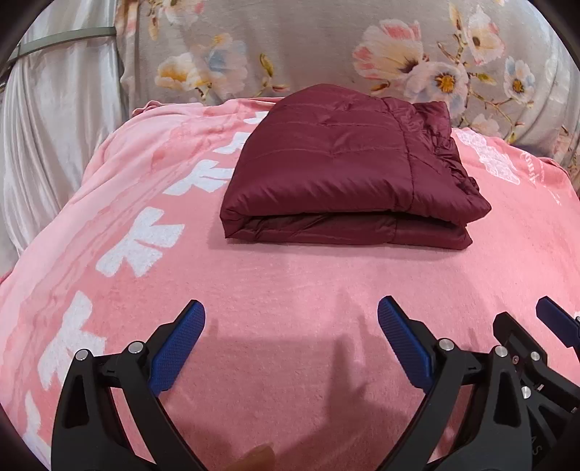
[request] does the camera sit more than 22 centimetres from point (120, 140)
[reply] Yep.
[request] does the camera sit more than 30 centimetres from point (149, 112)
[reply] Yep.
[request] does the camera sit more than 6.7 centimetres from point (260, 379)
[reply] Yep.
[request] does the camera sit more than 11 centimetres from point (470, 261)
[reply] Yep.
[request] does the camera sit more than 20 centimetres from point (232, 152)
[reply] Yep.
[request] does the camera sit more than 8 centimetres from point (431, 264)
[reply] Yep.
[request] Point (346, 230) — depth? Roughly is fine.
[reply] 18 centimetres.
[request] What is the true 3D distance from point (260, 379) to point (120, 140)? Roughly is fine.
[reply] 59 centimetres.
